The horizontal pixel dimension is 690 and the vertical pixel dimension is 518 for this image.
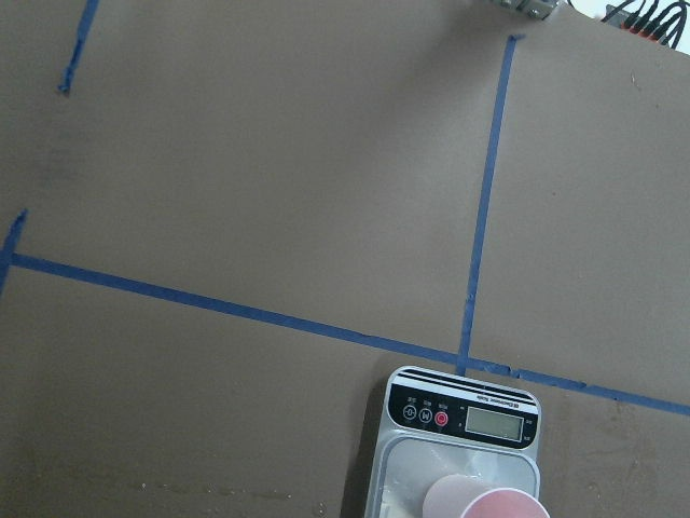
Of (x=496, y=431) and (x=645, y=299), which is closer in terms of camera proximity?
(x=496, y=431)

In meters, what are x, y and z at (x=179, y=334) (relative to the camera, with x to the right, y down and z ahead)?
(-0.141, 0.062, 0.425)

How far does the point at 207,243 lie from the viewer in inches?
17.36

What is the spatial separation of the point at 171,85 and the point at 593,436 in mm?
519

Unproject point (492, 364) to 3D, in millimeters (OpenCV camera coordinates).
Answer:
(140, 98, 478)

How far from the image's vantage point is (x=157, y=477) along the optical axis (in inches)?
15.99

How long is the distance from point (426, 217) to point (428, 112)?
0.354ft

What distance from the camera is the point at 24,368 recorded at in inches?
15.68

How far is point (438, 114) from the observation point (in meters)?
0.504

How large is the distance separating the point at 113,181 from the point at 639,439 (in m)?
0.555

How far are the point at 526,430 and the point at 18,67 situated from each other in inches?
21.66

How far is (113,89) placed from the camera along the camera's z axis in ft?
1.456

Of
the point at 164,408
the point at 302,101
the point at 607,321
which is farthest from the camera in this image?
the point at 607,321

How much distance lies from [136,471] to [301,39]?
1.356 ft

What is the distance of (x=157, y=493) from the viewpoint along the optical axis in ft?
1.327

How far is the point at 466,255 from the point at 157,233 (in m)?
0.286

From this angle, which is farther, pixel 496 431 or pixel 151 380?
pixel 496 431

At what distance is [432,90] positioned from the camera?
507mm

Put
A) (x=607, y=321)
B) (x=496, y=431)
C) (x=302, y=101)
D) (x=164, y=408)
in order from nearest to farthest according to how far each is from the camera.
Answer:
(x=164, y=408) < (x=496, y=431) < (x=302, y=101) < (x=607, y=321)

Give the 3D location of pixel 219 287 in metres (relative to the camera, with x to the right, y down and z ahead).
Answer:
(-0.110, 0.023, 0.437)

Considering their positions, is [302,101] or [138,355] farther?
[302,101]

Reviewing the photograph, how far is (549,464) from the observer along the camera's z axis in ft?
1.556

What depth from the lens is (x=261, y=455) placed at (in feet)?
1.392
